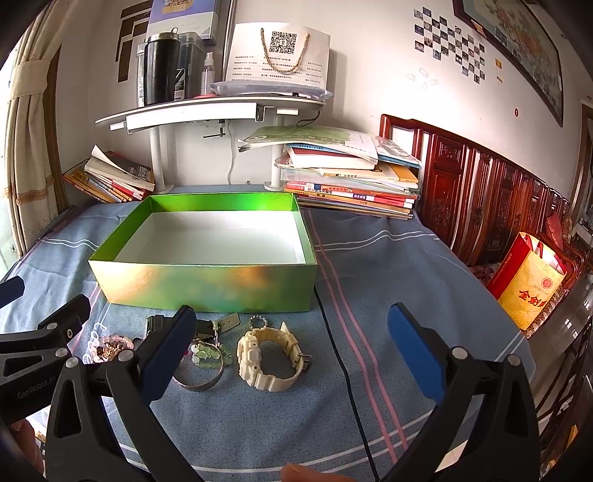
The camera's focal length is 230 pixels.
Question: Who's closer to the camera, the empty green box at <208, 285> or the black flask at <161, 68>? Answer in JSON.
Answer: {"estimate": "empty green box"}

Question: Who's closer to the camera, the carved wooden headboard at <481, 200> or the cream watch at <268, 357>? Answer in JSON.
Answer: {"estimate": "cream watch"}

Question: Who's closer to the camera, the black watch at <158, 322> or pixel <354, 106>? Answer in JSON.
Answer: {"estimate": "black watch at <158, 322>"}

Question: Who's closer to the camera, pixel <282, 351> or pixel <187, 155>? Answer in JSON.
Answer: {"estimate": "pixel <282, 351>"}

